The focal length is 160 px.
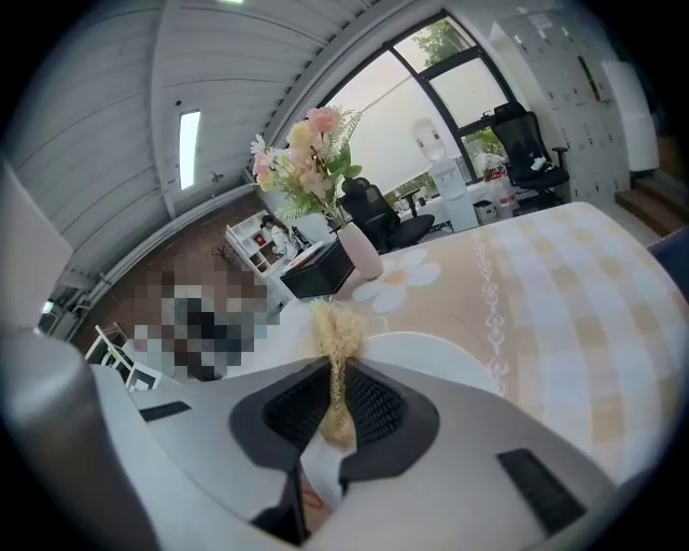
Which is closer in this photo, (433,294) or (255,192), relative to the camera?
(433,294)

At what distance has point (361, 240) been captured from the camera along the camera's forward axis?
31.7 cm

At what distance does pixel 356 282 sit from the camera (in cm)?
37.9

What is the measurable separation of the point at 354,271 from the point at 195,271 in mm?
3112

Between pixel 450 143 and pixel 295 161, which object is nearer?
pixel 295 161

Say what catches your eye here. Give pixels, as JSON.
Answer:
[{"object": "white plate", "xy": [435, 361]}]

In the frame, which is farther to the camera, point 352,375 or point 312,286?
point 312,286

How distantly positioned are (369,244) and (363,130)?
251.4 centimetres

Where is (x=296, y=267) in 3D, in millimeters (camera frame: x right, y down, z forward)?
(-117, -29, 425)

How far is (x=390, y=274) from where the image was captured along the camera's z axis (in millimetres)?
316

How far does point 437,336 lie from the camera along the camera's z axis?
15.6 cm

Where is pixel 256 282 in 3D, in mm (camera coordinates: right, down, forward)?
(-1605, 83, 2920)

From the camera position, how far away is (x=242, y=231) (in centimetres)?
277.1

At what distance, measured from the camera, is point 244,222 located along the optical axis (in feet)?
9.252

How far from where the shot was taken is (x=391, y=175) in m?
2.048

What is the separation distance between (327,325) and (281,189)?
0.686 ft

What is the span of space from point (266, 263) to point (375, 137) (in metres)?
2.799

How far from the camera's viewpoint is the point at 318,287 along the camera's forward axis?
0.419 metres
